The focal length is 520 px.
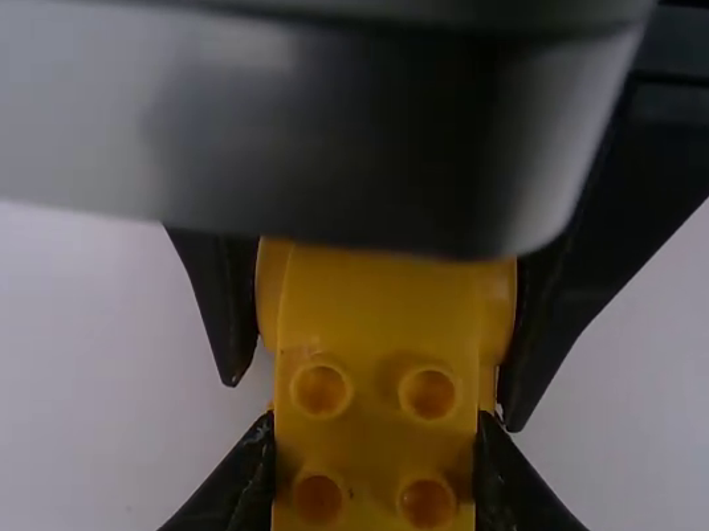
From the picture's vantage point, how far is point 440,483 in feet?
0.259

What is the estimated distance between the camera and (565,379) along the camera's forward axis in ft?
0.439

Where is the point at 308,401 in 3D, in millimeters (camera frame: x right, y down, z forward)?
(-7, 21, 81)

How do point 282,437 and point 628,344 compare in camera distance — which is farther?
point 628,344

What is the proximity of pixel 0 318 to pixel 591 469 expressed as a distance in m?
0.169

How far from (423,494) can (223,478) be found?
0.031m

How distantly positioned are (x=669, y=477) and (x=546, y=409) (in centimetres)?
3.5

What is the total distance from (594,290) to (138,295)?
0.118m

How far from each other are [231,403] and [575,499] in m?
0.094

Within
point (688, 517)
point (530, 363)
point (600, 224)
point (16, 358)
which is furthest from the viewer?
point (16, 358)

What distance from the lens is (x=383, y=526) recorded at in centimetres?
8.0

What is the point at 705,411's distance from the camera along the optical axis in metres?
0.130

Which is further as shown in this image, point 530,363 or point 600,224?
point 530,363

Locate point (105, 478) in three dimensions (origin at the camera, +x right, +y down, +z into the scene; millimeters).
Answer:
(-70, 60, 146)

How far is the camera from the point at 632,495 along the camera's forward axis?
0.430 ft

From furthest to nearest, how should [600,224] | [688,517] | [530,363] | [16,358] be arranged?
[16,358]
[688,517]
[530,363]
[600,224]

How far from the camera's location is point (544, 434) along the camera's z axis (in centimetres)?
13.4

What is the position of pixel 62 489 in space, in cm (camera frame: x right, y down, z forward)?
(-8.3, 6.3, 14.7)

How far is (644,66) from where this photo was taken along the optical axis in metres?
0.067

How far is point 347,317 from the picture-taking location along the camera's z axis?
8.5 centimetres

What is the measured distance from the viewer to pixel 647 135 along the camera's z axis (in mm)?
71

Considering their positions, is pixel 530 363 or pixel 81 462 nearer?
pixel 530 363
